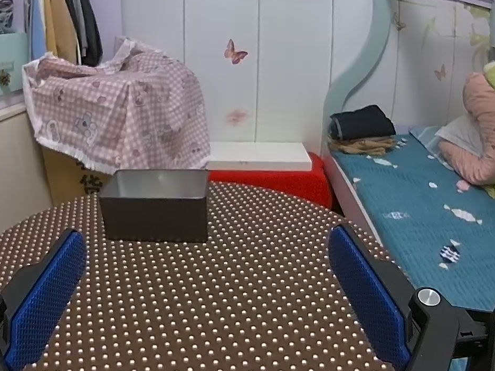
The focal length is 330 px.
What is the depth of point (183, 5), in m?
1.665
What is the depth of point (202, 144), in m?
1.624
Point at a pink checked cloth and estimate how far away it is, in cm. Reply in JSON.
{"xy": [134, 110], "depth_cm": 107.6}
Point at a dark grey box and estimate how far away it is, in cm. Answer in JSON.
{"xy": [152, 205], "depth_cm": 41.2}
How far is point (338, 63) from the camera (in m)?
1.647
